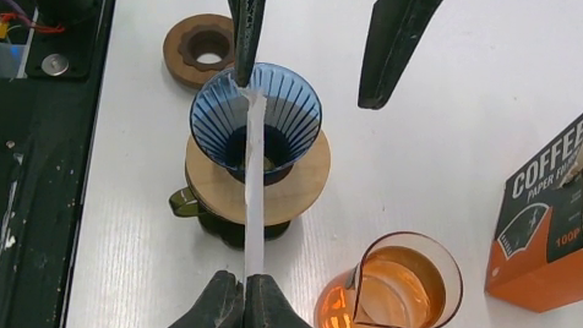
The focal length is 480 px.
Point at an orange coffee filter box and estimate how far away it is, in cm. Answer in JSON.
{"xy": [568, 244], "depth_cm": 35.4}
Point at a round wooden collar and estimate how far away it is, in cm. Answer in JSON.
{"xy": [288, 197], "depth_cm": 38.4}
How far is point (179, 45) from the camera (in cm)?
52.4
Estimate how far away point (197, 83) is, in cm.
50.7
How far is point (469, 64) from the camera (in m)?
0.567
